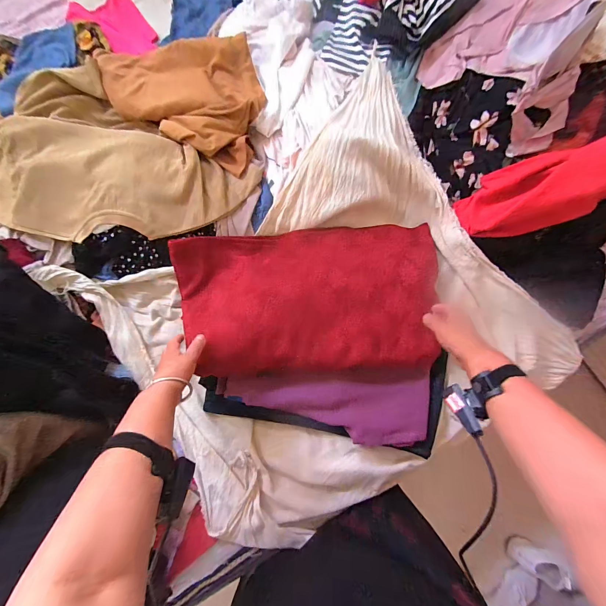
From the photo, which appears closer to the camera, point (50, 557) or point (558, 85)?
point (50, 557)

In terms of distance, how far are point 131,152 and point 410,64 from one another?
0.67 m

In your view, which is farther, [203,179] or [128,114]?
[128,114]

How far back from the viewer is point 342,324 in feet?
1.84

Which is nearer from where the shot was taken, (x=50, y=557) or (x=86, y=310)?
(x=50, y=557)

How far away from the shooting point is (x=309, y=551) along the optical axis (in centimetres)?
60.5

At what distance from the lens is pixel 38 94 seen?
26.40 inches

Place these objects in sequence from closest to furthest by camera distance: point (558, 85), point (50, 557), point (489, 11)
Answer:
1. point (50, 557)
2. point (558, 85)
3. point (489, 11)

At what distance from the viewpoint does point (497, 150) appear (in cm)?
60.3

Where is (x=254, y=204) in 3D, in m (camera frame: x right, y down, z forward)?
(-0.110, -0.224, 0.645)

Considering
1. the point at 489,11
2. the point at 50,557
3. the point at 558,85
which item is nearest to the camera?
the point at 50,557

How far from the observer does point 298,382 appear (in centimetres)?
56.5

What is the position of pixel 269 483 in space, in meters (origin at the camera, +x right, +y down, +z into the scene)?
(-0.070, 0.375, 0.591)

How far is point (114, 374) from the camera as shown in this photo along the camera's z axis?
632 mm

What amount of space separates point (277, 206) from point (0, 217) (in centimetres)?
68.8

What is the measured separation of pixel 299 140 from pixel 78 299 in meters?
0.61

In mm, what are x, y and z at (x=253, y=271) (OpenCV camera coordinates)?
(-103, -67, 596)

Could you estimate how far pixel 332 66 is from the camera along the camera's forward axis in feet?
2.17

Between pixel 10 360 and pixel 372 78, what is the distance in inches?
36.77

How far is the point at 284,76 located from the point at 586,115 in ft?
2.06

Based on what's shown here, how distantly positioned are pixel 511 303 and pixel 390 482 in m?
0.45

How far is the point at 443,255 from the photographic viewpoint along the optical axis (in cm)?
64.0

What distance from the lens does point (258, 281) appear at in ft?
1.91
